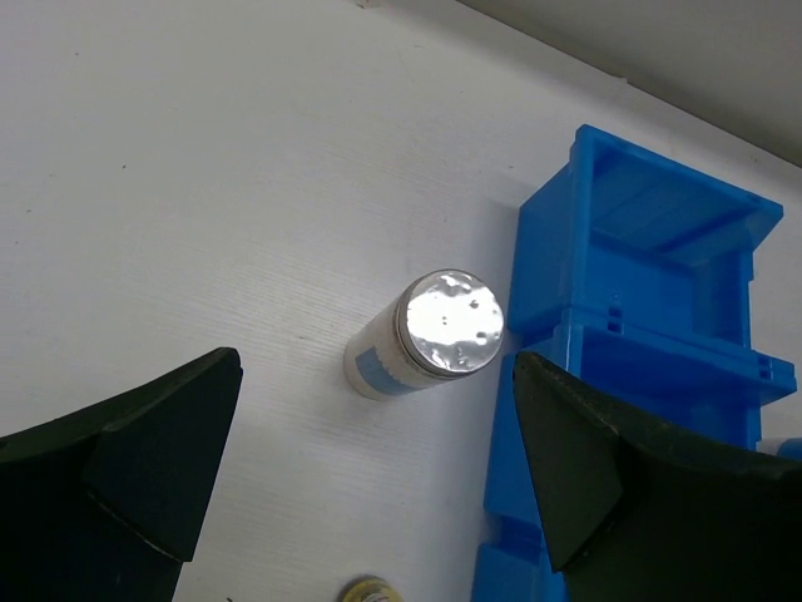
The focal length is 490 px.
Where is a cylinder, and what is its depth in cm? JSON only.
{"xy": [441, 331], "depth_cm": 25.7}
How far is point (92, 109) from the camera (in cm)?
38.1
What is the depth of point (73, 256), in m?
0.349
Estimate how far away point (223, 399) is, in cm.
13.8
